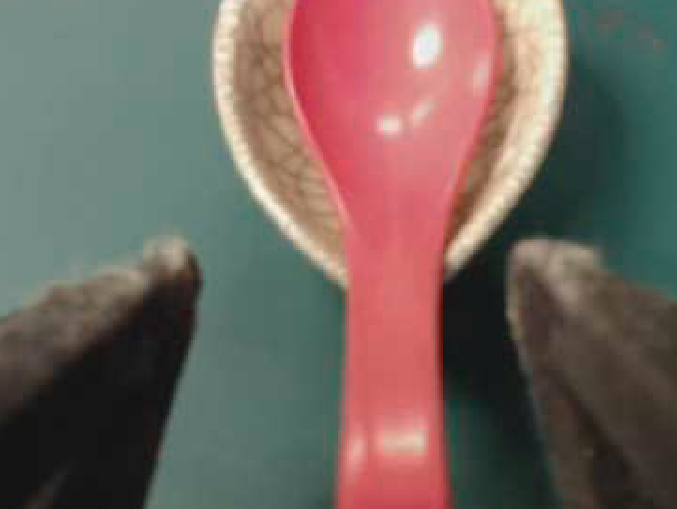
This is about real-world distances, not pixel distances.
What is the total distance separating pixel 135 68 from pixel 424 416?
0.128 metres

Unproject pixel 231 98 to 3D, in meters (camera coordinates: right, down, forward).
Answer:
(-0.020, -0.029, 0.230)

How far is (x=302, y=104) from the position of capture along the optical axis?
232mm

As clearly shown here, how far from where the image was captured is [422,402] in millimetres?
175

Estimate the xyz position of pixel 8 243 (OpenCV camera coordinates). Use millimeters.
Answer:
(-66, -2, 244)

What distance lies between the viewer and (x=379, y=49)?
24.1cm

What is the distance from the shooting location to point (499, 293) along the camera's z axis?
0.230 m

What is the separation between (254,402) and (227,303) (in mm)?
22

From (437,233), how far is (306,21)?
0.060 meters

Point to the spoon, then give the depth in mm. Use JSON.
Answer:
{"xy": [394, 239], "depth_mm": 208}

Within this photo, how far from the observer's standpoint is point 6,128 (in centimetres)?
26.2

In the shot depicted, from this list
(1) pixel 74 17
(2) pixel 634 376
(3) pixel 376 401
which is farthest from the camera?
(1) pixel 74 17

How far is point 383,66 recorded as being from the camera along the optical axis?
9.43 inches

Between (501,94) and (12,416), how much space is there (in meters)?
0.152

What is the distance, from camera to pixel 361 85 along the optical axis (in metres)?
0.238

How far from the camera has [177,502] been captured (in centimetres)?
21.1

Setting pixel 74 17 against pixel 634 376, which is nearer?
pixel 634 376

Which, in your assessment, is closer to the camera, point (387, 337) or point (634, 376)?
point (634, 376)
